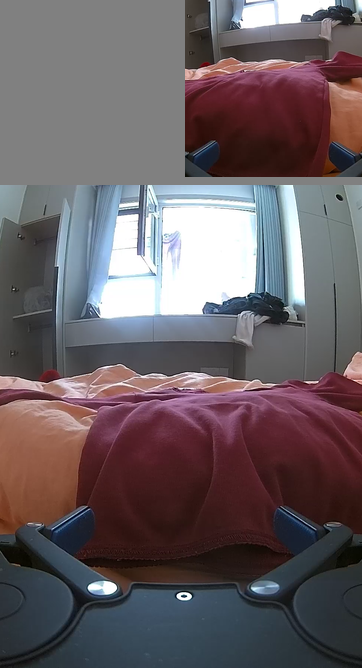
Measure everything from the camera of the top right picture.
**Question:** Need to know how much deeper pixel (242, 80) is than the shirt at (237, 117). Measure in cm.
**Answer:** ~8.8 centimeters

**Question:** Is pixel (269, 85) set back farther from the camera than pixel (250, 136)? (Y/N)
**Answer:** Y

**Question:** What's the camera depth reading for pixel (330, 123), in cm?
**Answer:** ~23.0 centimeters

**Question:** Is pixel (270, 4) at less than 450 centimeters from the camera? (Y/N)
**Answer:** Y

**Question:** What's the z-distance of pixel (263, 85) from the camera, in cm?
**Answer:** ~30.1 centimeters

